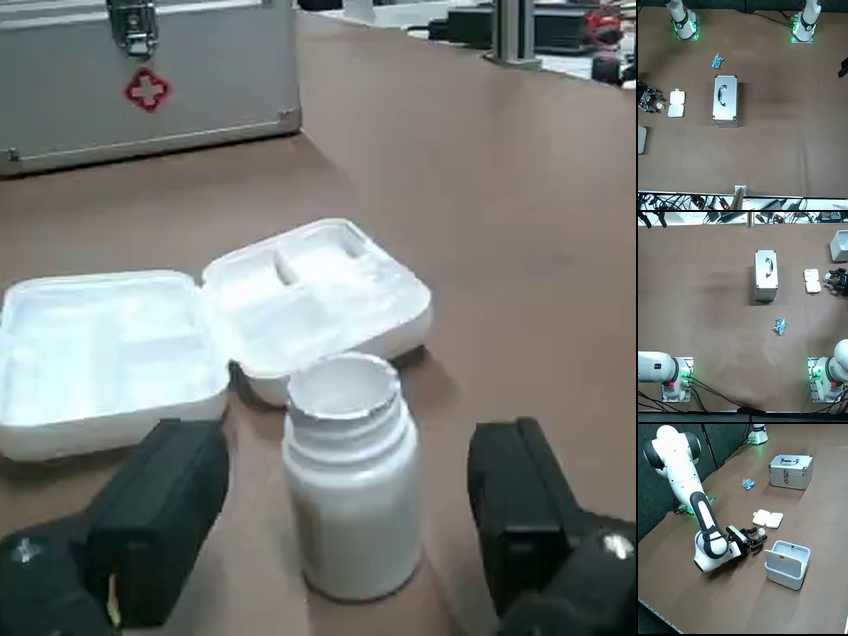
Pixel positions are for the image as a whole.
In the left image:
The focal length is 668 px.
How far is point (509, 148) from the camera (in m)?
0.51
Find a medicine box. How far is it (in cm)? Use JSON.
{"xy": [190, 334], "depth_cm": 25.9}
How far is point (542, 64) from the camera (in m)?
0.90
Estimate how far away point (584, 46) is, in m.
0.92
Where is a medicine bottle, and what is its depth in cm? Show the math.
Position in the image: (346, 472)
Opposite edges: (346, 352), (356, 601)
Size in the image = sqrt((356 - 346)^2 + (601 - 352)^2) = 249 px
Physical size: about 6.0 cm
Distance from the camera = focal length * physical size / size in the image = 668 * 6.0 / 249 = 16.1 cm
